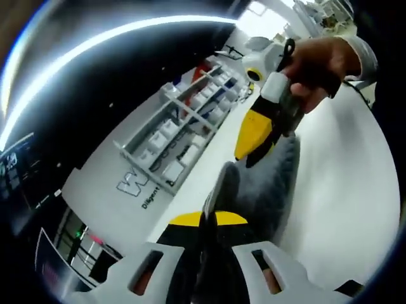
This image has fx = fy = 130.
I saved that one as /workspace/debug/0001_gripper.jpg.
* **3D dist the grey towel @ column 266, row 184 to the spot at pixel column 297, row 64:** 0.17 meters.
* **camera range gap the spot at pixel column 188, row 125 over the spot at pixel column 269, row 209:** 3.08 meters.
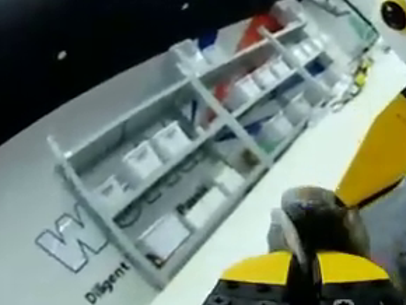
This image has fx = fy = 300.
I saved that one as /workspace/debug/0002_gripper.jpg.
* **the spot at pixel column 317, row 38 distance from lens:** 4.42 meters.
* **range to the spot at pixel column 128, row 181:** 2.43 meters.
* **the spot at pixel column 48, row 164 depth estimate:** 2.69 meters.
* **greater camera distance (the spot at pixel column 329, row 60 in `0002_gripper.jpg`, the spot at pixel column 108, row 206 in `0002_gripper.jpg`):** The spot at pixel column 329, row 60 in `0002_gripper.jpg`.
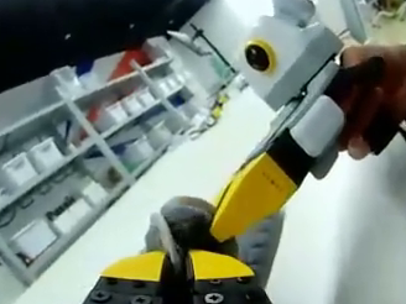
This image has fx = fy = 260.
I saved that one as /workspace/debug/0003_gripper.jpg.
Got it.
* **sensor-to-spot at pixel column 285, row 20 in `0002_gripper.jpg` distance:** 4.63 meters.
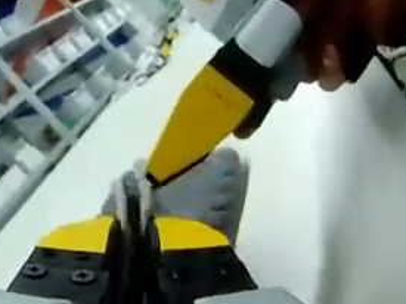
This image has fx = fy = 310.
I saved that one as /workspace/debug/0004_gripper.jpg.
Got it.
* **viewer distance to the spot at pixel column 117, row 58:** 3.64 meters.
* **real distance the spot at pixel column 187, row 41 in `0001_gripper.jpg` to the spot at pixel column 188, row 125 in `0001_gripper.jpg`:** 2.45 meters.
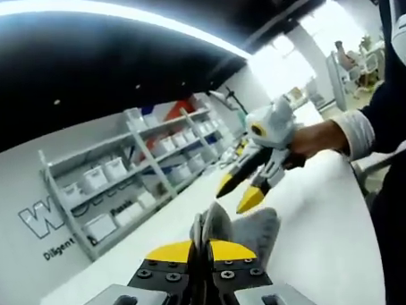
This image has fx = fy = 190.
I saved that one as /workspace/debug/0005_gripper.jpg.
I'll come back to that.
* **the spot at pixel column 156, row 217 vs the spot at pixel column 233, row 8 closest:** The spot at pixel column 156, row 217.
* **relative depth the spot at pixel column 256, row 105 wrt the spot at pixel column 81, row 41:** 4.15 meters.
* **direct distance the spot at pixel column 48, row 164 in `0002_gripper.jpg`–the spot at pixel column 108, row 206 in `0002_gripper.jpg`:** 0.94 meters.
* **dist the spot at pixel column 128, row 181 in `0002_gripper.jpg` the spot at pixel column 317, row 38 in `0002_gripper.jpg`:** 3.83 meters.
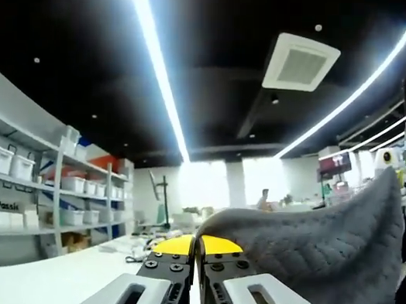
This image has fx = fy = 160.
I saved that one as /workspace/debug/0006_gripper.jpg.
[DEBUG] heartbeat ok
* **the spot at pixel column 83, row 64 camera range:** 1.52 meters.
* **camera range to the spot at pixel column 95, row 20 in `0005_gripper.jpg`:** 1.55 meters.
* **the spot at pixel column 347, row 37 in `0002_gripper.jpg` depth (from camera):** 4.71 meters.
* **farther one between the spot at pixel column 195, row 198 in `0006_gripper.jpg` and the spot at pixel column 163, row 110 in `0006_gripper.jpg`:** The spot at pixel column 195, row 198 in `0006_gripper.jpg`.
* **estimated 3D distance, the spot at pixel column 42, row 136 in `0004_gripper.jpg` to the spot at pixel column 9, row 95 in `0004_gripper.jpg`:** 0.57 meters.
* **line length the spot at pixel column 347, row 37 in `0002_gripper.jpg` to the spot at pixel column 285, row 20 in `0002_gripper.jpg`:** 1.28 meters.
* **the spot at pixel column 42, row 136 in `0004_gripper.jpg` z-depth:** 2.99 meters.
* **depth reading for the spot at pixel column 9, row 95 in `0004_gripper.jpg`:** 2.79 meters.
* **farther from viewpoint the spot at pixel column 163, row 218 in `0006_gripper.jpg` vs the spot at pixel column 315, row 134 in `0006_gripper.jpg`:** The spot at pixel column 315, row 134 in `0006_gripper.jpg`.
